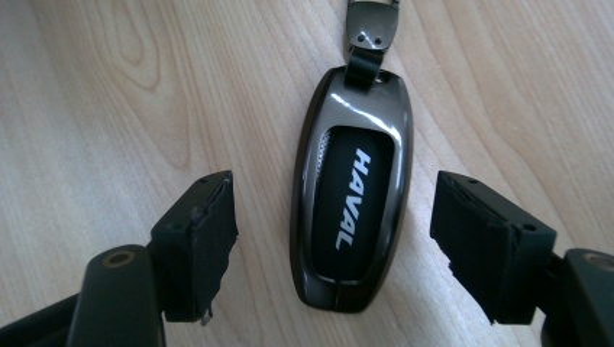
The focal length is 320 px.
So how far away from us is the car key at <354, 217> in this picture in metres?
0.110 m

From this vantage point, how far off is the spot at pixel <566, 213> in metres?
0.124 m

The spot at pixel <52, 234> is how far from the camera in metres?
0.128 m

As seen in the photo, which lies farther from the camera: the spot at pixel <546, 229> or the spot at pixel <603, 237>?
the spot at pixel <603, 237>

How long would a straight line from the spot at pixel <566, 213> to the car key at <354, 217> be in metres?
0.088 m

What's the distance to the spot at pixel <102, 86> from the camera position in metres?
0.133 m

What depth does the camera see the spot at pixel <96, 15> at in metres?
0.135 m

